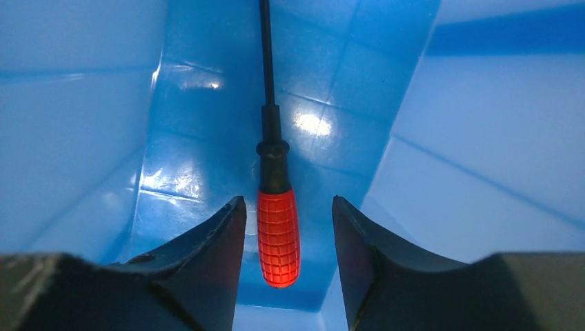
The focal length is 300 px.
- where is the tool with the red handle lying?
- on the bottom of a blue bin
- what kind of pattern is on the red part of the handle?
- a grid of small raised squares
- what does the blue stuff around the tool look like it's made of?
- smooth, shiny plastic
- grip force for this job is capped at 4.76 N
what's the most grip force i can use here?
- you can use up to 4.76 N of grip force.
- Let me know the depth of the screwdriver at pixel column 278, row 235.
- 6.2 in
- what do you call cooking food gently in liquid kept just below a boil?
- simmering
